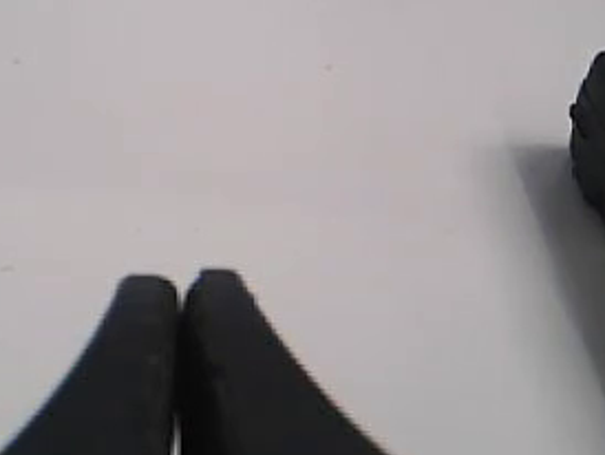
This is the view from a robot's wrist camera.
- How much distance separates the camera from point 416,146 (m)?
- 0.511 metres
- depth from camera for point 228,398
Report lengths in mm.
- 91 millimetres
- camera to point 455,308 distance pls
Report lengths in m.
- 0.426 metres
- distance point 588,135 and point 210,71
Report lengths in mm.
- 183 millimetres
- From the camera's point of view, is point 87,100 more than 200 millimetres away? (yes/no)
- yes
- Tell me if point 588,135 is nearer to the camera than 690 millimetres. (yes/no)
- yes
